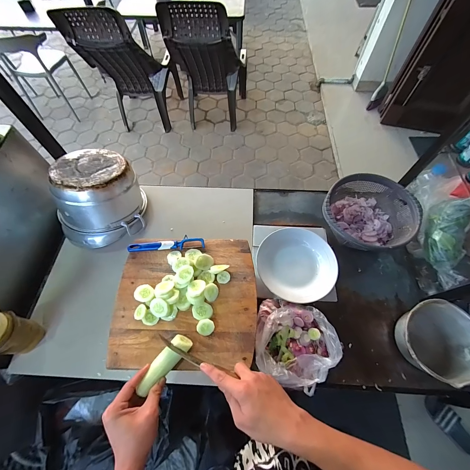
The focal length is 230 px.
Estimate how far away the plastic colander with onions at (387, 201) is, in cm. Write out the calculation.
Opposite edges: (322, 211), (422, 211)
Physical size ≈ 29.8 cm
Size in the image = 422 - 322 = 100 px
Depth = focal length * physical size / size in the image = 230 * 29.8 / 100 = 68.5 cm
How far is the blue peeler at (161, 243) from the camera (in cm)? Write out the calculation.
Opposite edges: (127, 249), (204, 241)
Physical size ≈ 18.5 cm
Size in the image = sqrt((204 - 127)^2 + (249 - 241)^2) = 77 px
Depth = focal length * physical size / size in the image = 230 * 18.5 / 77 = 55.3 cm
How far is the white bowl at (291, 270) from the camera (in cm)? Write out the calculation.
Opposite edges: (254, 265), (338, 265)
Physical size ≈ 24.1 cm
Size in the image = 338 - 254 = 84 px
Depth = focal length * physical size / size in the image = 230 * 24.1 / 84 = 66.0 cm
